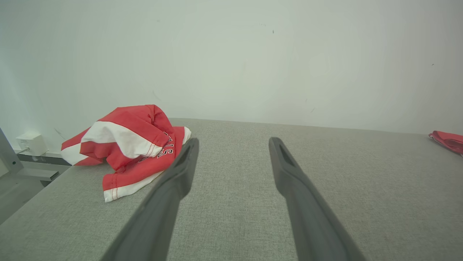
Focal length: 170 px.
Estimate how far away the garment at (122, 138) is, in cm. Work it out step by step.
True size ≈ 12.7 cm
Edges: (107, 115), (151, 181)
Size in the image = √((151 − 107)² + (181 − 115)²) = 79 px
Distance = focal length × true size ÷ size in the image = 170 × 12.7 ÷ 79 = 27.3 cm
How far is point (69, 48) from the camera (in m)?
0.574
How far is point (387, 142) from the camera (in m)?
0.413
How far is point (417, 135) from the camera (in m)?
0.490
